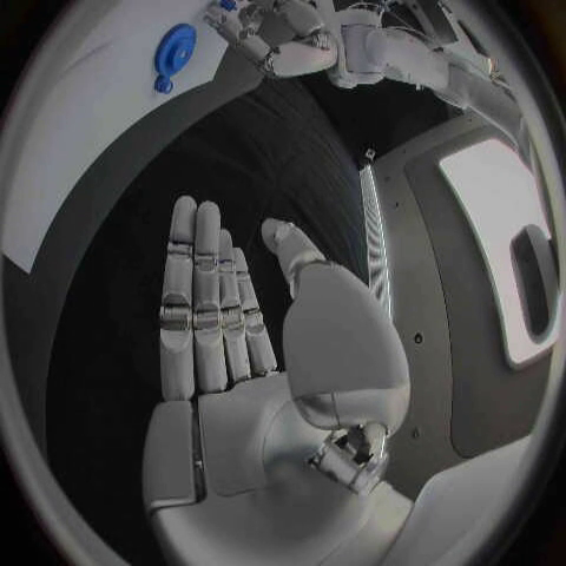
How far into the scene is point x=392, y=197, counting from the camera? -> 1.92 m
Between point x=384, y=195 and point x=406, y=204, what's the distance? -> 0.47 m
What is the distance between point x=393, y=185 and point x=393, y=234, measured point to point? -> 0.75 m
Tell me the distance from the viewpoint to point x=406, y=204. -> 1.66 m
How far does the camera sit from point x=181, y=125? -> 0.24 m
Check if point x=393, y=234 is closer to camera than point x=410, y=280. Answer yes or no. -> no
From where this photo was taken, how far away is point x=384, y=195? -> 2.05 m
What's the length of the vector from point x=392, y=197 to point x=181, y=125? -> 2.67 m
